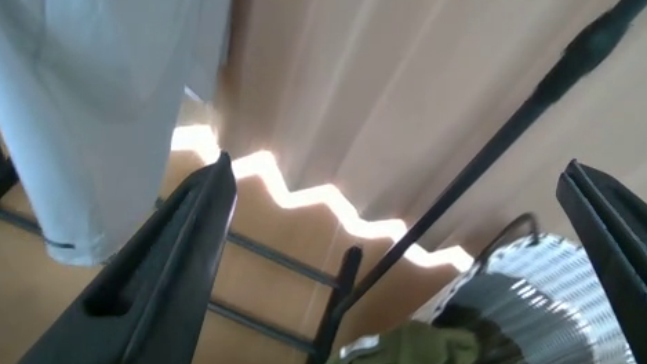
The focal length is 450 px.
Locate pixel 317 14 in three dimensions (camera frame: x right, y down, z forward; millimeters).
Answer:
(-6, -263, 713)

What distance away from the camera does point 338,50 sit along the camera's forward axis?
0.756m

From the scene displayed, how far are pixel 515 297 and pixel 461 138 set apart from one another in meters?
0.343

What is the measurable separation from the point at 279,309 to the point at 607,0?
2.600 ft

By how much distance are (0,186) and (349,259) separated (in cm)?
70.3

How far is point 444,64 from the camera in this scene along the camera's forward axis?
2.355 ft

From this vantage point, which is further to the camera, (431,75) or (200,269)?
(431,75)

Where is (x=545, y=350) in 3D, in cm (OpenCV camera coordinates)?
(45.3, 34.4, 85.7)

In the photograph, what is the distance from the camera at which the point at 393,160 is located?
0.923 m

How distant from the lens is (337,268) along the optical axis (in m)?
1.023

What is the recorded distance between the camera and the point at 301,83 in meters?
0.834

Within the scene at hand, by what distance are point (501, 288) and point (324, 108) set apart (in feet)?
1.656

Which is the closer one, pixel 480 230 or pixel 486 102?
pixel 486 102

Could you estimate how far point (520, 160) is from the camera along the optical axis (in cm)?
84.1

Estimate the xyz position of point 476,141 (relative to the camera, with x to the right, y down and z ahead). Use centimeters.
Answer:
(29.2, -7.7, 82.7)

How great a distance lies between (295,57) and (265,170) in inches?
13.56

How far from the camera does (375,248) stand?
3.540 ft

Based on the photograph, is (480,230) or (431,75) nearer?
(431,75)

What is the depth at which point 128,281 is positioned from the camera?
100 millimetres

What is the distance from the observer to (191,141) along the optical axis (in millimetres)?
1040

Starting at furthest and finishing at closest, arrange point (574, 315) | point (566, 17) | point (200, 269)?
point (574, 315) → point (566, 17) → point (200, 269)

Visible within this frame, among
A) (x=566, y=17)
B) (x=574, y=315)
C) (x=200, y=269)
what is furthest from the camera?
(x=574, y=315)

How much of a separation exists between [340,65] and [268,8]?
0.146 metres
